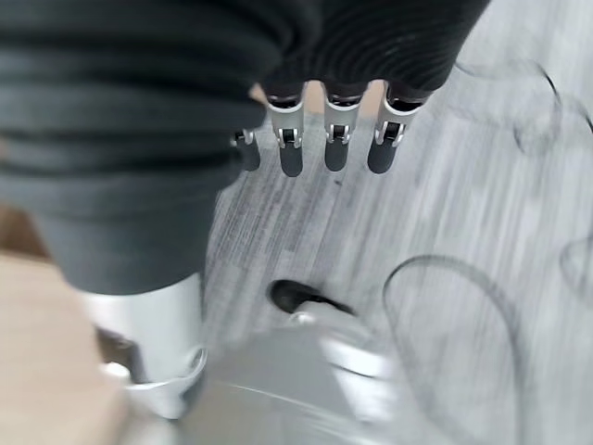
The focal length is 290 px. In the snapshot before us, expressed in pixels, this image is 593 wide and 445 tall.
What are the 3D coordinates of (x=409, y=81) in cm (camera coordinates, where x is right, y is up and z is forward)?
(3.5, 4.3, 8.1)

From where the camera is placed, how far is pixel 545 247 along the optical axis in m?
0.581

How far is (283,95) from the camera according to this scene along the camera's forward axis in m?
0.122

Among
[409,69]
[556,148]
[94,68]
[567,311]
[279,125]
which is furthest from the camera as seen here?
[556,148]

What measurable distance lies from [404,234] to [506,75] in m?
0.470

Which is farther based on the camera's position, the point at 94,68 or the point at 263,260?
the point at 263,260

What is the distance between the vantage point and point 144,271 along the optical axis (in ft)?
0.217

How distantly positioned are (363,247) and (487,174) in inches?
12.34

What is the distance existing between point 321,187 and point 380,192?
0.134m

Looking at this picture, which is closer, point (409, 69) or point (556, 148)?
point (409, 69)

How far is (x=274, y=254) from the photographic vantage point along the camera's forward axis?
0.660 meters

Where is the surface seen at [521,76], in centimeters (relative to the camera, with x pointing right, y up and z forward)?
(56.7, 37.5, 68.7)

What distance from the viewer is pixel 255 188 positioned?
0.713 m

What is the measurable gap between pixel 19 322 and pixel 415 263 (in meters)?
0.665

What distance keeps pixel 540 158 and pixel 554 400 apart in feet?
1.575

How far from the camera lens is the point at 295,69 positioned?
72 millimetres

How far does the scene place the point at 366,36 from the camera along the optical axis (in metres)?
0.062

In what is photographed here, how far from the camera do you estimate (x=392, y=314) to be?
589 millimetres

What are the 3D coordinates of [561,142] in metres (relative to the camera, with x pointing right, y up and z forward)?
(0.612, 0.202, 0.631)

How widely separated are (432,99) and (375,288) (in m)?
0.476

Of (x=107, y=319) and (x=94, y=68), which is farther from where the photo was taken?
(x=107, y=319)

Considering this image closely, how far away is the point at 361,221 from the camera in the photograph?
2.131ft

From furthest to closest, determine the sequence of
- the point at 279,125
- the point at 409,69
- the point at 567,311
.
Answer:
the point at 567,311, the point at 279,125, the point at 409,69
